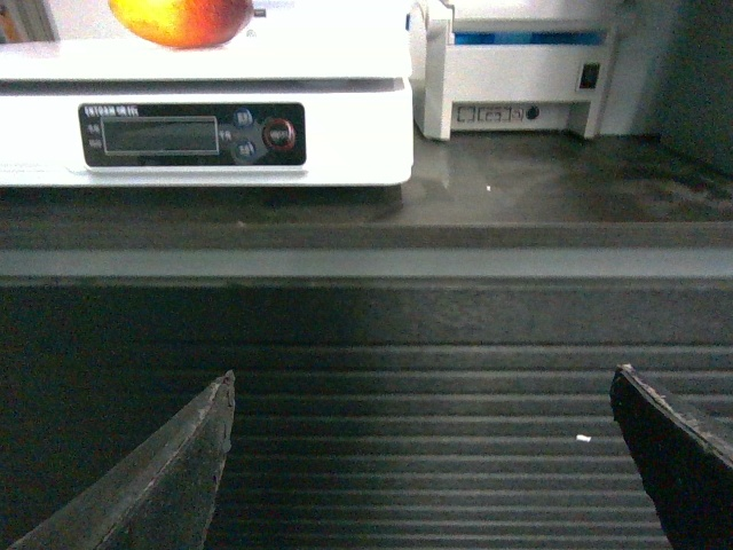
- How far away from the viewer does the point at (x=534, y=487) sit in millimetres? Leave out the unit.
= 388
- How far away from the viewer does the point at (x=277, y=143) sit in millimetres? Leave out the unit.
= 272
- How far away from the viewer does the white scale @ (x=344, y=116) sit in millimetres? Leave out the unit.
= 272
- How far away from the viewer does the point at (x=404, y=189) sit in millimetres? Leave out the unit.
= 339
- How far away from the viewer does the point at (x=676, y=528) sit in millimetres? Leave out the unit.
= 81
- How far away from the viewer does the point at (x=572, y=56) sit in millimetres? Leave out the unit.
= 420
